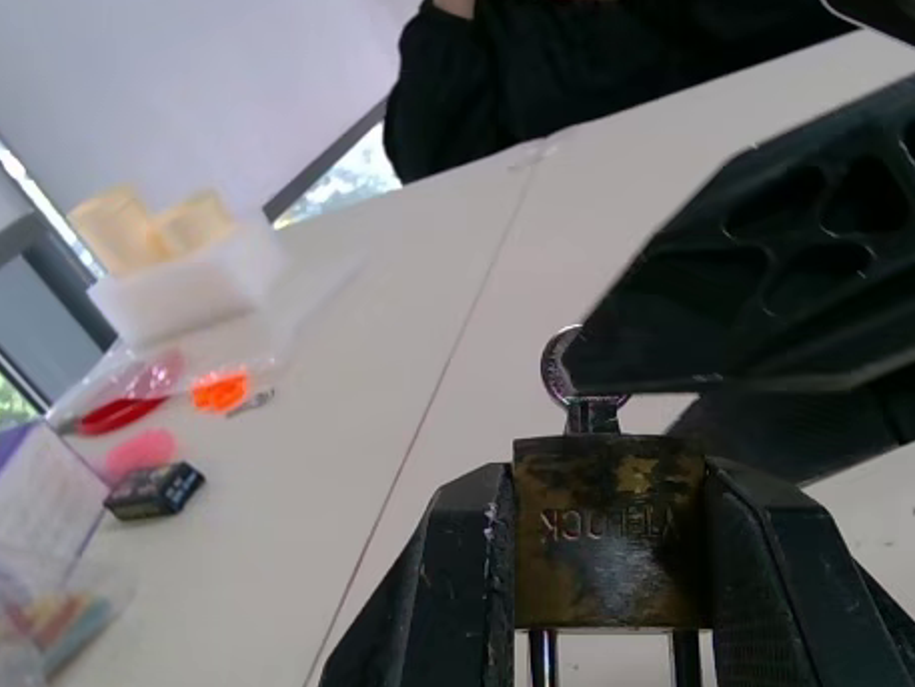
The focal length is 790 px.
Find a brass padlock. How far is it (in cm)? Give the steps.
Position in the image: (607, 501)
Edges: (610, 435), (612, 627)
Apparent span = √((612 − 610)² + (627 − 435)²) = 192 px
Actual span ≈ 2.2 cm
Distance from the camera = focal length × actual span / apparent span = 790 × 2.2 / 192 = 9.1 cm
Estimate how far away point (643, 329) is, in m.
0.089
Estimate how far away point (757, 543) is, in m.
0.072
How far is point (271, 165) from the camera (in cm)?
113.1
